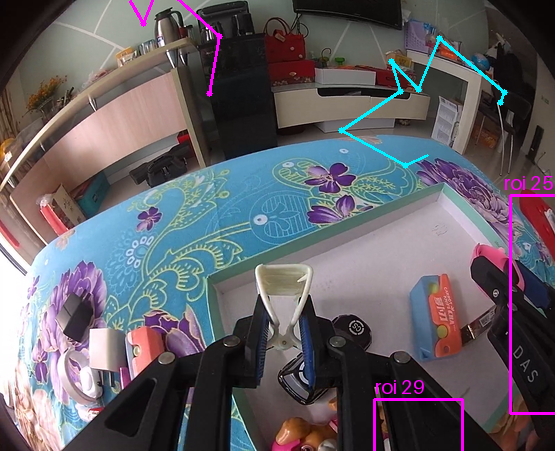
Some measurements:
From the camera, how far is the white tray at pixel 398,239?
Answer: Around 19.2 cm.
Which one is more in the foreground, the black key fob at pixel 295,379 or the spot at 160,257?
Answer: The black key fob at pixel 295,379.
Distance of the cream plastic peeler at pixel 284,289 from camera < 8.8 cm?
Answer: No.
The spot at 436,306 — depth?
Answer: Around 12.6 cm.
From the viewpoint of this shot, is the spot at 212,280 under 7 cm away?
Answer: No.
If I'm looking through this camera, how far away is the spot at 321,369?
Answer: Around 6.8 cm.
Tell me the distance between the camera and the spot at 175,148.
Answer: Around 103.5 cm.
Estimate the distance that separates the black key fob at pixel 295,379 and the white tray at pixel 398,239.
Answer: Around 16.3 cm.
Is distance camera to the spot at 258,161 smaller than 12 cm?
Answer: No.
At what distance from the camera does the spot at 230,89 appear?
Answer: Around 82.5 cm.
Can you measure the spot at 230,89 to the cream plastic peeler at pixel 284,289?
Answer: Around 109.1 cm.
